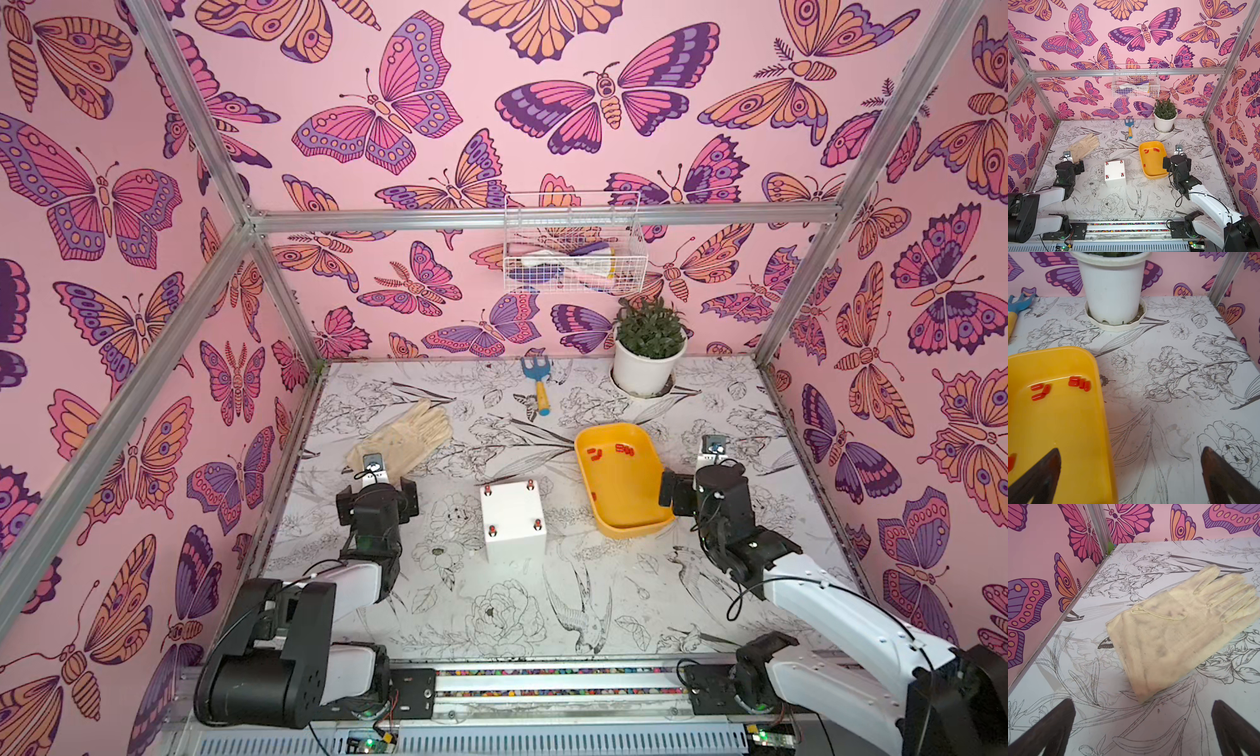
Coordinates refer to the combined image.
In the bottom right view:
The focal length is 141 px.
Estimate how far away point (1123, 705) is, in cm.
16.5
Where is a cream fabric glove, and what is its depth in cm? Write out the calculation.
Location: (1177, 639)
Edge pixels: (1121, 663), (1251, 584)
Size in pixels = sqrt((1251 - 1121)**2 + (663 - 584)**2) = 152 px
True size ~ 22.8 cm
Distance = focal length * true size / size in pixels = 141 * 22.8 / 152 = 21.2 cm
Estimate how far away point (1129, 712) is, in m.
0.159
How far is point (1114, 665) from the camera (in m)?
0.197
